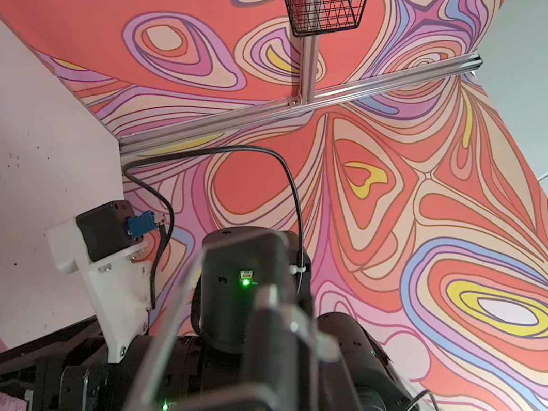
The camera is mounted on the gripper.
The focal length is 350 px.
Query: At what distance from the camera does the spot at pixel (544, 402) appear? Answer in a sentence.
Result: From the lens, the spot at pixel (544, 402) is about 0.659 meters away.
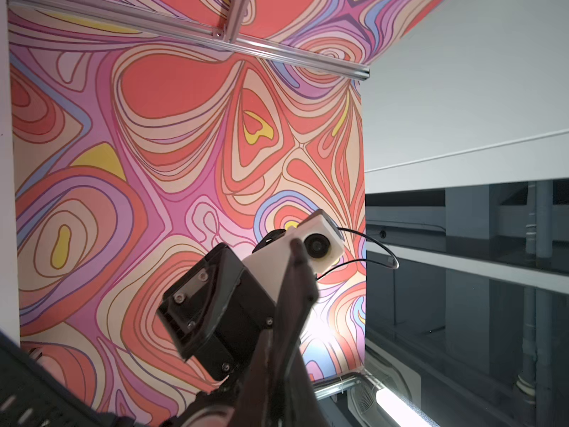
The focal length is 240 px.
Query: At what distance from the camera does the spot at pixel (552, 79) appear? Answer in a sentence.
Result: From the lens, the spot at pixel (552, 79) is about 1.201 meters away.
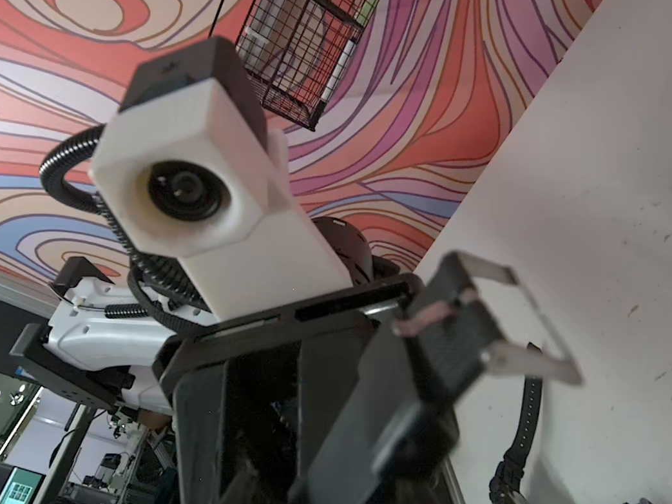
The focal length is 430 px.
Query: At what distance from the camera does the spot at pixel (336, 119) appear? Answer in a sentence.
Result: From the lens, the spot at pixel (336, 119) is about 0.665 meters away.
